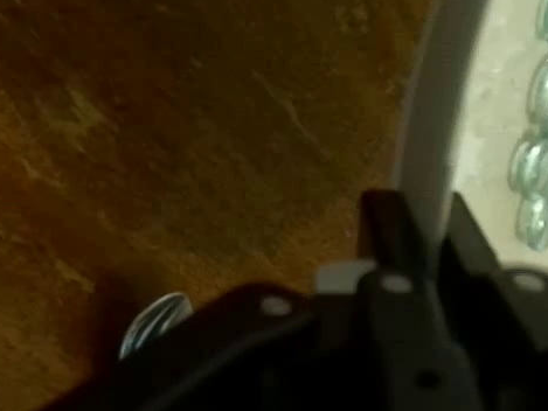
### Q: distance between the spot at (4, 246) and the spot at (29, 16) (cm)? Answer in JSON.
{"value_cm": 7.2}

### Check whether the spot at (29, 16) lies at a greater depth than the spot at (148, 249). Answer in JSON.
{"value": false}

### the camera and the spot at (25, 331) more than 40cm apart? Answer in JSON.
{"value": false}

